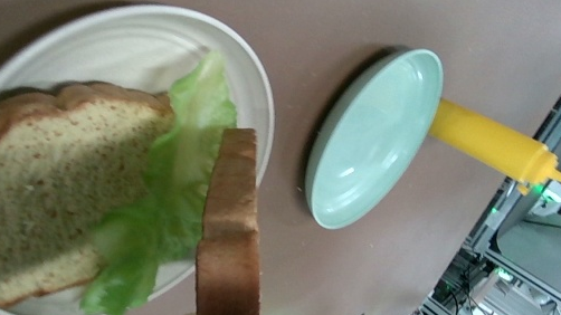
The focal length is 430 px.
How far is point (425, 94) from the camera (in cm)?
46.4
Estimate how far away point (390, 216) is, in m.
0.685
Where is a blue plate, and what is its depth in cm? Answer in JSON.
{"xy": [374, 130], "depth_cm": 45.6}
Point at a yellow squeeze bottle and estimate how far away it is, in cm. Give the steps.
Location: (521, 158)
Opposite edges: (493, 167), (515, 132)
Size in pixels = √((515 - 493)² + (167 - 132)²) = 41 px
True size ≈ 4.4 cm
Distance = focal length × true size / size in pixels = 430 × 4.4 / 41 = 46.1 cm
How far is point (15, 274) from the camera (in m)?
0.209
